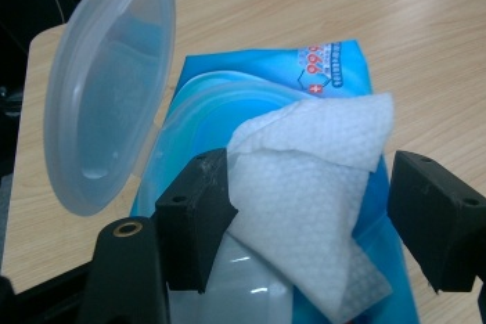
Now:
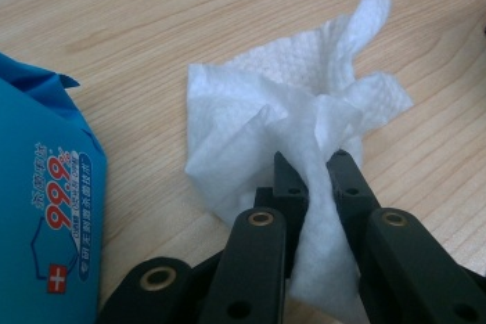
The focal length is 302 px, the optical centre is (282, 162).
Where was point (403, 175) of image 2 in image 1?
out of view
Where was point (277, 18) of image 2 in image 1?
[438, 56]
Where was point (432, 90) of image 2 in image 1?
out of view
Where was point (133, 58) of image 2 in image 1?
hidden
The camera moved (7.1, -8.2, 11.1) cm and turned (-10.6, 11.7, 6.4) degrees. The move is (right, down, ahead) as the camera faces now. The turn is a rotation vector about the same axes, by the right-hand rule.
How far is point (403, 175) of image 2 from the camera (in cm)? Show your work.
In image 1: out of view, so can't triangulate
Depth by eye: about 11.6 cm
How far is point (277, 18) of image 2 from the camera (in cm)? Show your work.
In image 1: (438, 56)
Lens distortion: small
Corrected for the turn = (438, 56) rotated by (10.6, -11.7, -6.4) degrees = (361, -15)
Shift in x = 361 - 277 = 84 px
Pixels from centre = 361 - 282 = 79 px
Depth = (focal length * move right - pixels from centre * move ahead) / shift = (302 * 7.1 - 79 * 11.1) / 84 = (2144.2 - 876.9) / 84 = 1267.3 / 84 = 15.1 cm
